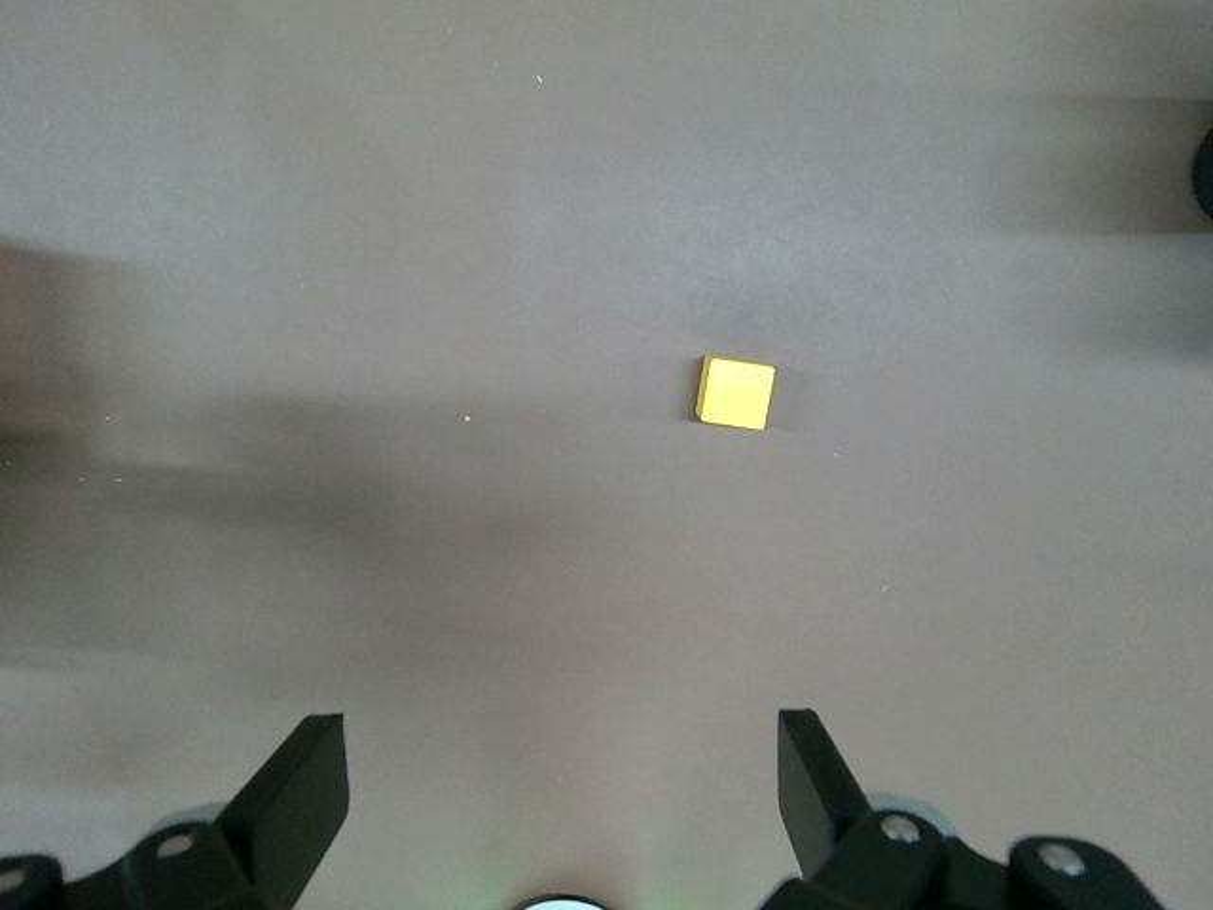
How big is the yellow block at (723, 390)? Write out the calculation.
Physical size ≈ 5.5 cm
Endpoints: (698, 387), (769, 398)
Size in pixels = √((769 − 698)² + (398 − 387)²) = 72 px
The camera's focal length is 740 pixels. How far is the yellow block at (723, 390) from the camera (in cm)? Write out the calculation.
Distance = focal length × physical size / size in pixels = 740 × 5.5 / 72 = 56.5 cm
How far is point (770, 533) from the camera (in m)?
0.636
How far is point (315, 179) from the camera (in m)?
0.587
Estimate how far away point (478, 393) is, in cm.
61.9
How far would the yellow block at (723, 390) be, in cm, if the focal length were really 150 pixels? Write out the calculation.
Distance = focal length × physical size / size in pixels = 150 × 5.5 / 72 = 11.5 cm
